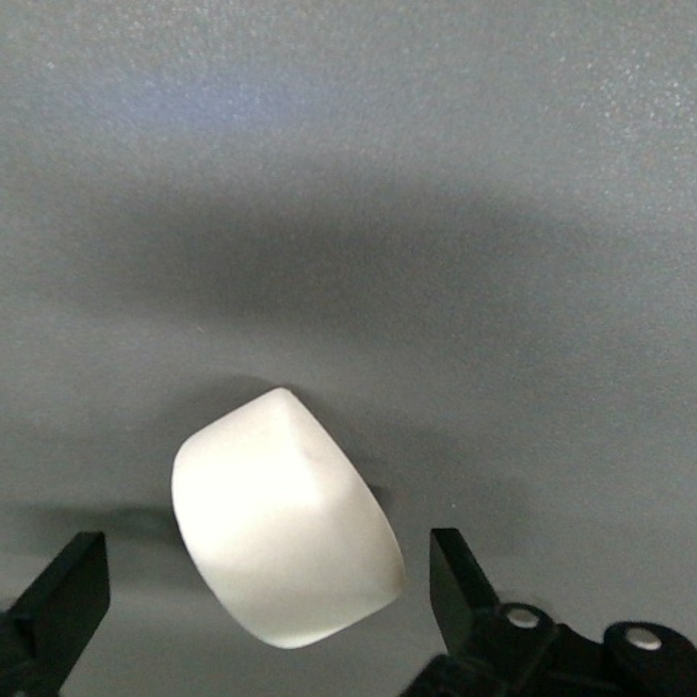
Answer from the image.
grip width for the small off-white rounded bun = 0.043 metres
